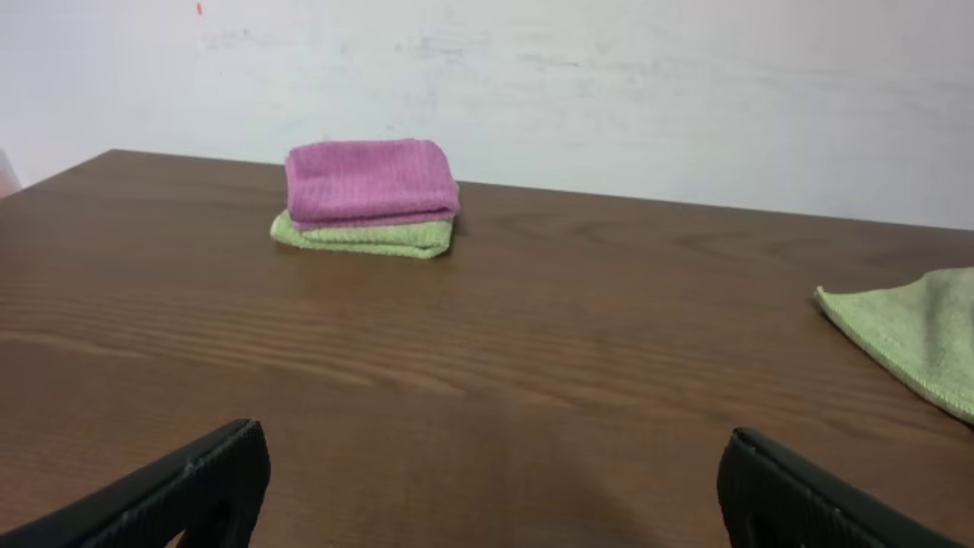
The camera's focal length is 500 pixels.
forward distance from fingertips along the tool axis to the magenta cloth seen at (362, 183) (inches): 15.2
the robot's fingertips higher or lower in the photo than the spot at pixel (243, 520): higher
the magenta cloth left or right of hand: left
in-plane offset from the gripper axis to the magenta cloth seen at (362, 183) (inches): 4.7 to the left, 2.2 down
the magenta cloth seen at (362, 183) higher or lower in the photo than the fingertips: higher
